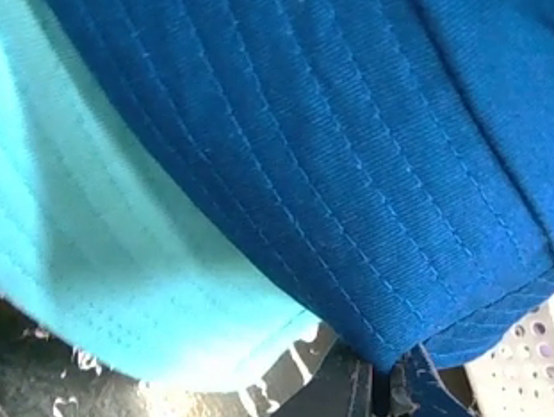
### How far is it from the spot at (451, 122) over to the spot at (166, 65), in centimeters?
4.6 cm.

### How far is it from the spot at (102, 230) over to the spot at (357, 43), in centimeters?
6.7 cm.

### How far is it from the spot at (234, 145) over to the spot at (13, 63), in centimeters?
4.3 cm.

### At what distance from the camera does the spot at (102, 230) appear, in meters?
0.144 m.

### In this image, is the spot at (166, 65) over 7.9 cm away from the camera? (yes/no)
Yes.

